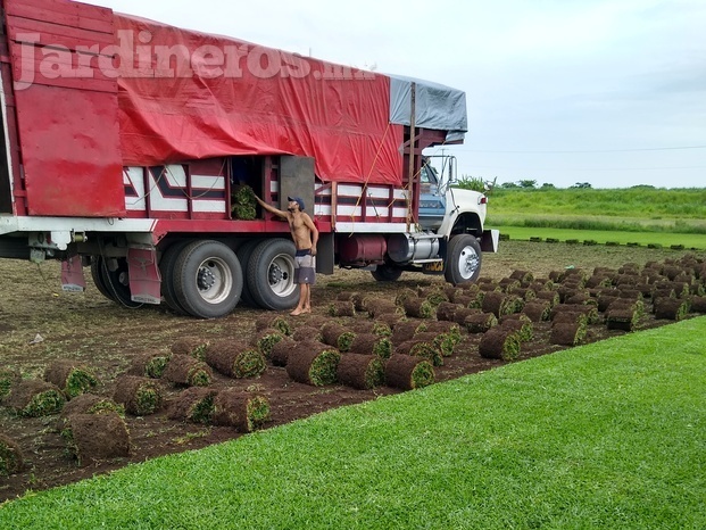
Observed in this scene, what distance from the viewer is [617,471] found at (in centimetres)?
449

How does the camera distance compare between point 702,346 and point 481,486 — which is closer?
point 481,486

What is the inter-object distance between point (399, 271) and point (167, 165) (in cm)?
775

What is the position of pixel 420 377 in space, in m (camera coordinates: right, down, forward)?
(0.63, 1.04, 6.65)

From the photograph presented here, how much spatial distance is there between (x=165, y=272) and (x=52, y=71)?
3275 mm

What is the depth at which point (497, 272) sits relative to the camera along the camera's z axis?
18.8 meters

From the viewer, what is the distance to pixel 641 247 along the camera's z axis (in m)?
29.4

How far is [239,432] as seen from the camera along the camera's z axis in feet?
17.5

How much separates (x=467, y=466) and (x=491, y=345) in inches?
140

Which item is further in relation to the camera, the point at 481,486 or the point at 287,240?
the point at 287,240

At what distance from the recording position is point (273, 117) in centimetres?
1122

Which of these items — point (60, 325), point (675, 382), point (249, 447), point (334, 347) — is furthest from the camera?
point (60, 325)

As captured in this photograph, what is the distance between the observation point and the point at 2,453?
4.44 m

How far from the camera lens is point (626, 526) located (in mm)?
3805

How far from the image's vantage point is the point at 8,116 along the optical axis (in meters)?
8.16

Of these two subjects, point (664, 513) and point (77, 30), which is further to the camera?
point (77, 30)

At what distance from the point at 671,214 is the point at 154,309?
4944cm

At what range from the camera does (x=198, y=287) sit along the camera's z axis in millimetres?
10695

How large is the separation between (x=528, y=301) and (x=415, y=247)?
3.82m

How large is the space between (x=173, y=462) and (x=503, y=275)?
47.1ft

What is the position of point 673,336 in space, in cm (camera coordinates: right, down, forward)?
(401, 89, 892)

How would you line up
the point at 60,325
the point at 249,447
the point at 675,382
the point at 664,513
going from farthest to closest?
1. the point at 60,325
2. the point at 675,382
3. the point at 249,447
4. the point at 664,513

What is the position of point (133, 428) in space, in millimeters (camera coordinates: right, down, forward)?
(-1686, 1253, 5477)
